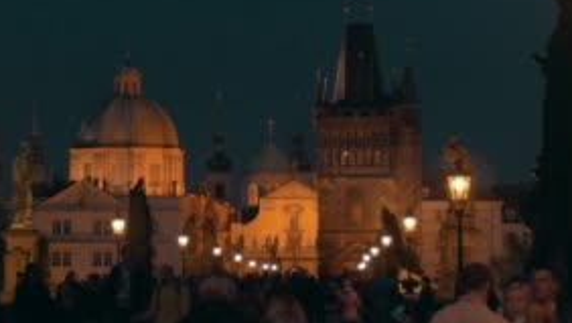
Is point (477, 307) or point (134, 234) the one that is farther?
point (134, 234)

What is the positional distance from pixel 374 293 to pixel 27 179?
10596 millimetres

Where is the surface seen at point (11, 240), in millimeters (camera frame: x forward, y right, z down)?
(45805, -5408, 1558)

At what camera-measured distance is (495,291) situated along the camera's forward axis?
861 inches

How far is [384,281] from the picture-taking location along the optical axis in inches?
1746

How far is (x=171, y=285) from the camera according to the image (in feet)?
80.2

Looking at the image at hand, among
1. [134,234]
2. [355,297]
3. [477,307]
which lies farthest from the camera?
[134,234]

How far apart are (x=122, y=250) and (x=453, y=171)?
1509 cm

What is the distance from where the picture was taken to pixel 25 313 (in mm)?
27067

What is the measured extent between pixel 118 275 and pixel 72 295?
2.03 metres

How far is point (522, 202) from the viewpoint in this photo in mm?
22913

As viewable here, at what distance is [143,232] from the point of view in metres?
46.5

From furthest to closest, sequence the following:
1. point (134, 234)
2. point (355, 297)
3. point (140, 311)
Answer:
point (134, 234) > point (355, 297) > point (140, 311)

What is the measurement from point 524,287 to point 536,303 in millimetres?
597

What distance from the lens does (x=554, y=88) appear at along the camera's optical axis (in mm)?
21587

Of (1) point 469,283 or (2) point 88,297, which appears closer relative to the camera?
(1) point 469,283

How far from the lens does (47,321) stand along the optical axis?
27375mm

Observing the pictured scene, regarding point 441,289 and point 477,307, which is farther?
point 441,289

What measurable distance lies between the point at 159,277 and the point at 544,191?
5416mm

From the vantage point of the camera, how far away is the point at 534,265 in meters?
21.9

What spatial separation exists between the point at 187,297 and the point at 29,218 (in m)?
24.6

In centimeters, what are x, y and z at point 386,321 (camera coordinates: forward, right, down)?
(4207, 180, 288)

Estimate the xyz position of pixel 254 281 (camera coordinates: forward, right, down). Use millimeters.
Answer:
(21779, -293, 1115)
